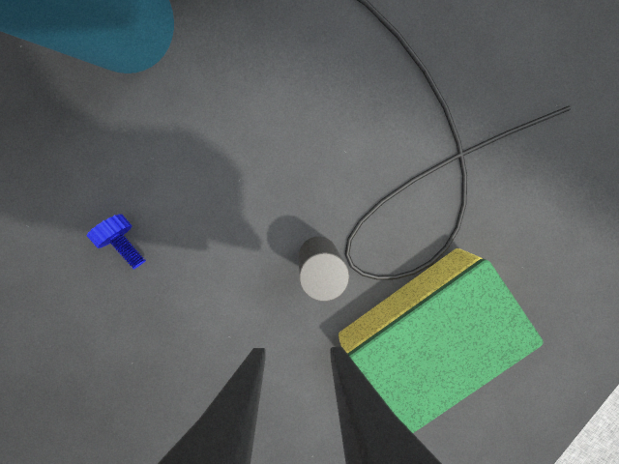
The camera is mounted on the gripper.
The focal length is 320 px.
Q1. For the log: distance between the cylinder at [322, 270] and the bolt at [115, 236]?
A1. 5.3 inches.

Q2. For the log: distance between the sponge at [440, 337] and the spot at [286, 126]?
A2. 6.6 inches.

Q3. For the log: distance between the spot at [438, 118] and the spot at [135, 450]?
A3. 13.0 inches.

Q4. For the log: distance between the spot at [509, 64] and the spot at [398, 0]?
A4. 3.3 inches.

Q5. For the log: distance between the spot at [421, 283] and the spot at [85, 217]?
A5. 9.1 inches.

